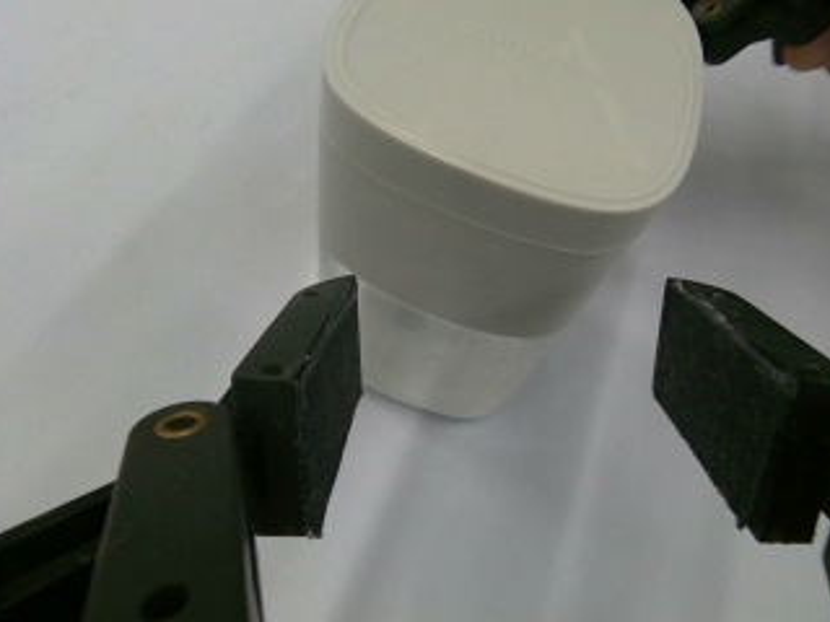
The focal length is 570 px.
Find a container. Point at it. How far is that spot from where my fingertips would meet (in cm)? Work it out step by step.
Where the fingertips would meet: pixel (504, 320), depth ≈ 11.2 cm
Container: pixel (509, 107), depth ≈ 10.6 cm
Forward = object depth - fingertip depth = 10.6 - 11.2 = -0.6 cm
Right of the fingertips ≈ 0.1 cm
Down from the fingertips ≈ -4.0 cm
Straight-line distance = sqrt(forward^2 + right^2 + down^2) = sqrt((-0.6)^2 + 0.1^2 + (-4.0)^2) = 4.0 cm
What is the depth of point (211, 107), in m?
0.24
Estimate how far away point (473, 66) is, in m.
0.11
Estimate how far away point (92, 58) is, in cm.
24.0
